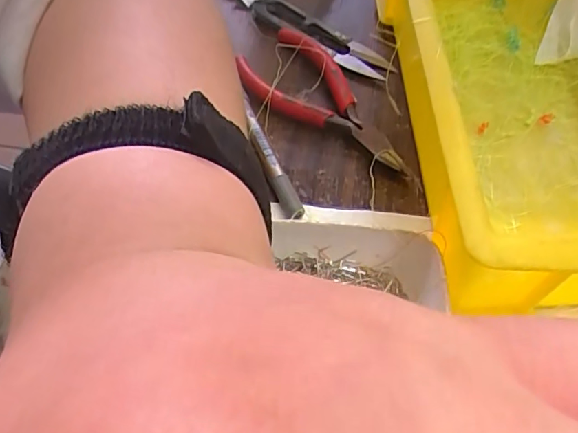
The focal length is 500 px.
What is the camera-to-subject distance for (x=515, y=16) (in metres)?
0.30

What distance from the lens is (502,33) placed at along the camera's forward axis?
0.29m

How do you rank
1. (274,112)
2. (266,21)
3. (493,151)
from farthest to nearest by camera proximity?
(266,21) → (274,112) → (493,151)

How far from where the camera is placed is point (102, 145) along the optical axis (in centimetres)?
12.3

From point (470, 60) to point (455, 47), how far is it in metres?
0.01

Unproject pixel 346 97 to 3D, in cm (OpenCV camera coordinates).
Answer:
(3.2, -6.6, 27.8)

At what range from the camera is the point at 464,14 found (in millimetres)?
304

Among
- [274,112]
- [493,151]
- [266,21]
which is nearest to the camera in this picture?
[493,151]

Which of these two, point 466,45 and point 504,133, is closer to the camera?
point 504,133

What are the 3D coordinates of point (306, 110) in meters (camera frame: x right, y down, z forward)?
(0.010, -0.058, 0.276)

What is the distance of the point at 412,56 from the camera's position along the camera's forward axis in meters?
0.30

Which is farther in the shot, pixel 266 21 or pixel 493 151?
pixel 266 21

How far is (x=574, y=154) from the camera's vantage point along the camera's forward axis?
254 millimetres

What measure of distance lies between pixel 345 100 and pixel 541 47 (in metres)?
0.12

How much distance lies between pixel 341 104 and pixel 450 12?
0.10 metres

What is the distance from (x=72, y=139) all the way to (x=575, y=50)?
270mm

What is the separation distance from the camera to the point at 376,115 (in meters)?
0.28

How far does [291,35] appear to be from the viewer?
1.003 ft

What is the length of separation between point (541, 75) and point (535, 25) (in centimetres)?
3.9

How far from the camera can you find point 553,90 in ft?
0.89

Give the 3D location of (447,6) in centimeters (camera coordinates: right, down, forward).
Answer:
(9.8, -13.0, 31.2)

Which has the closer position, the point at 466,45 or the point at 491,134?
the point at 491,134

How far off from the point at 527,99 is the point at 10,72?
0.25 m
